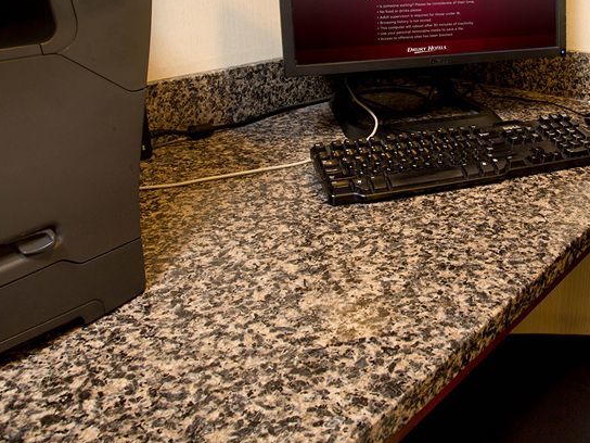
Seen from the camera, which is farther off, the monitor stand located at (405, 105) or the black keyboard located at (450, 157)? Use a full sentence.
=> Given the monitor stand located at (405, 105) and the black keyboard located at (450, 157), the farther one from the lens is the monitor stand.
